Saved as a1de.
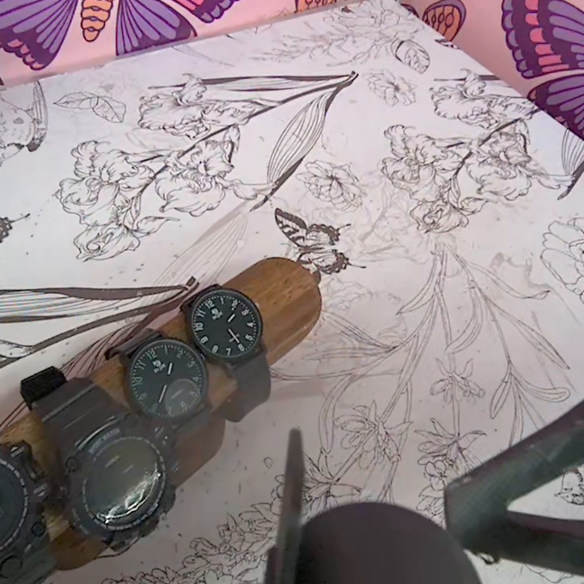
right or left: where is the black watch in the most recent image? left
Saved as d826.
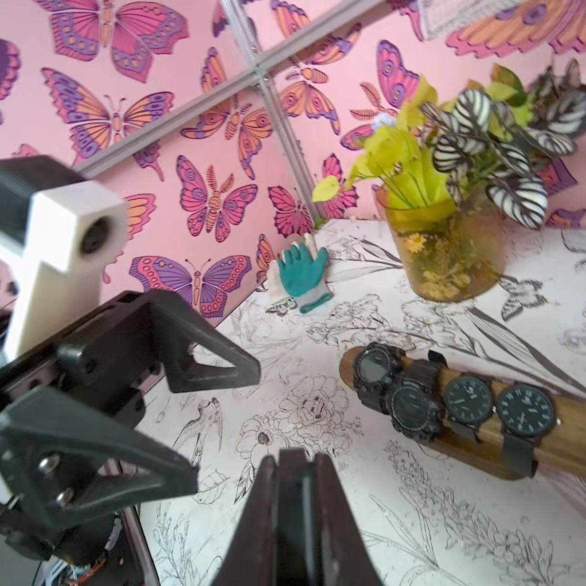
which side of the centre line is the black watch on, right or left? right
